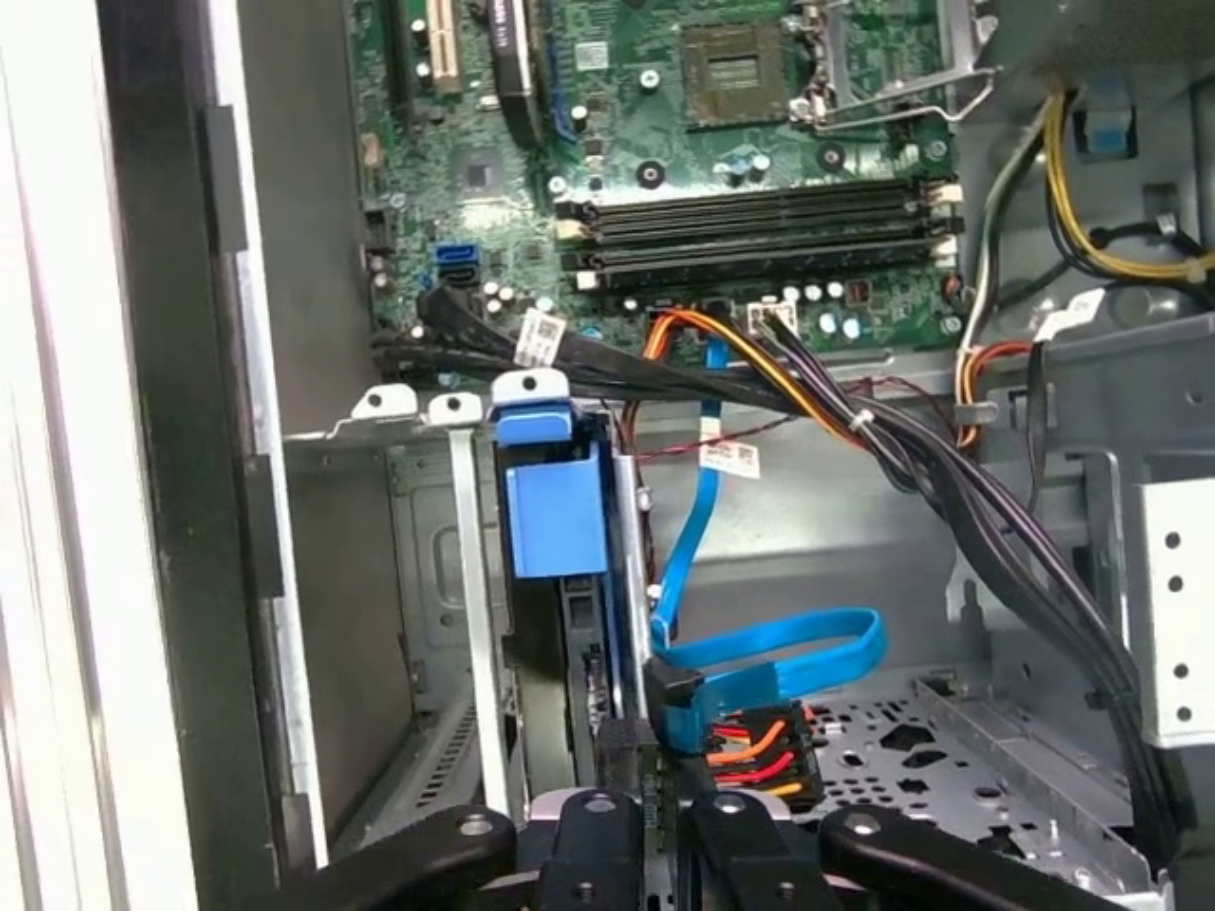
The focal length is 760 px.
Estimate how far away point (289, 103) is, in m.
0.241
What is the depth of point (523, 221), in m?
0.314
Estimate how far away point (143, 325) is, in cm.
15.9
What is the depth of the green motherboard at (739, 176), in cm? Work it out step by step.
Physical span ≈ 24.5 cm
Opposite edges: (361, 176), (952, 176)
Span in pixels = 952 - 361 = 591 px
Distance = focal length × physical span / span in pixels = 760 × 24.5 / 591 = 31.5 cm
